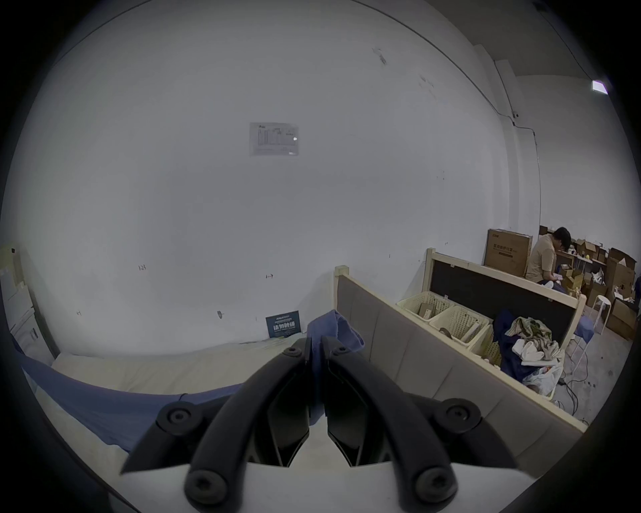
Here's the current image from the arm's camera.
Prompt: Please verify whether the lens is less than 90 cm from point 430,390. Write 1 for yes and 0 for no.
Response: 1

Prompt: Please verify whether the lens is less than 80 cm from point 435,206. Write 1 for yes and 0 for no.
Response: 0

Prompt: Please verify whether the lens is less than 50 cm from point 406,184. Write 1 for yes and 0 for no.
Response: 0

Prompt: Please verify whether the lens is less than 400 cm from point 476,216. Write 1 for yes and 0 for no.
Response: 1

Prompt: Please verify whether the lens is less than 300 cm from point 443,174. Write 1 for yes and 0 for no.
Response: 1

Prompt: Please verify whether the lens is less than 300 cm from point 418,198. Write 1 for yes and 0 for no.
Response: 1

